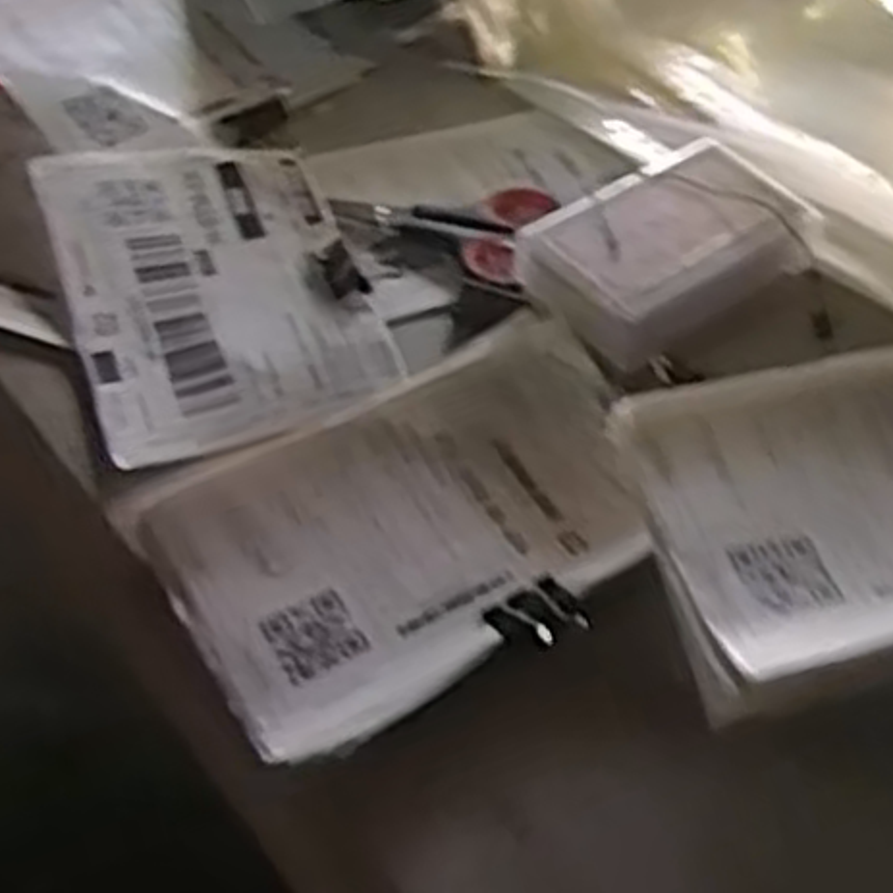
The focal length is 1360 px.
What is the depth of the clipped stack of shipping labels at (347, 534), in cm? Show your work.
Edges: (167, 596), (610, 394)
Real size ~ 15.2 cm
Size in pixels = sqrt((610 - 167)**2 + (596 - 394)**2) = 487 px
Distance from the camera = focal length * real size / size in pixels = 1360 * 15.2 / 487 = 42.4 cm
